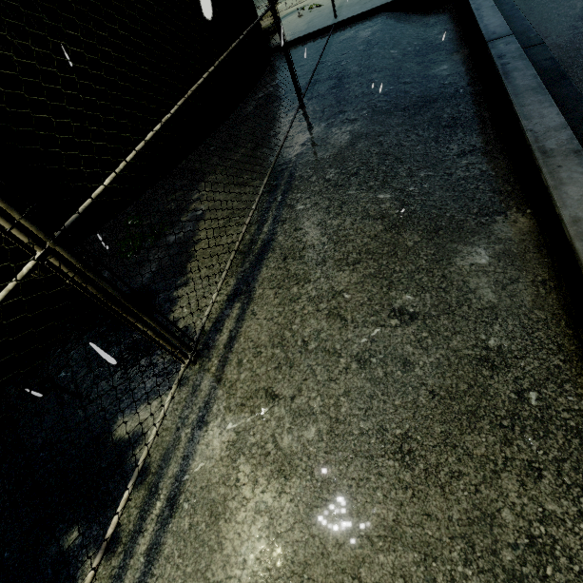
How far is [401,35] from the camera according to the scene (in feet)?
21.9

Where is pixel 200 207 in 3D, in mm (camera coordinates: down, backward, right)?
(-1275, -4653, -1394)

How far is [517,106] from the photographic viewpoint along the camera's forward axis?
3.23 meters

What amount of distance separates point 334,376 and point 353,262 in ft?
3.79

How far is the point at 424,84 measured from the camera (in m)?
5.03

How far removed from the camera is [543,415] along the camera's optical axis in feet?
6.25

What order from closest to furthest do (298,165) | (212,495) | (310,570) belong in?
(310,570), (212,495), (298,165)

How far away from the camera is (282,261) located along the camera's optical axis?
3.26m

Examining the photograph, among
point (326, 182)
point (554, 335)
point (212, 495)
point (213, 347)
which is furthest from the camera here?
point (326, 182)

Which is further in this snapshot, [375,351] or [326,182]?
[326,182]

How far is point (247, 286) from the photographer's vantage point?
3.20m

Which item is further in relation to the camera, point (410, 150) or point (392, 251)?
point (410, 150)

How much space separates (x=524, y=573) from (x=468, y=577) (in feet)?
0.87

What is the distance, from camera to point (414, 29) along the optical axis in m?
6.86

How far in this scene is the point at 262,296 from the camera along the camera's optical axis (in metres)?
3.05

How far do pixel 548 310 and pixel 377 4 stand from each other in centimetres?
933

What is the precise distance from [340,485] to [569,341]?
1872mm

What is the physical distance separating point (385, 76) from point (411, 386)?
563 centimetres

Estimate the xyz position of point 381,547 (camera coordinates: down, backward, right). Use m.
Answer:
(1.40, -1.65, 0.49)

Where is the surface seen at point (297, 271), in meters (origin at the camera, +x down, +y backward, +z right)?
(-0.20, -3.09, 0.06)

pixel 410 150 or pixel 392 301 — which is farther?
pixel 410 150

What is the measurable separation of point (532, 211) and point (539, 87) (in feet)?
5.08

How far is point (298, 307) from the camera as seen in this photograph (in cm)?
280
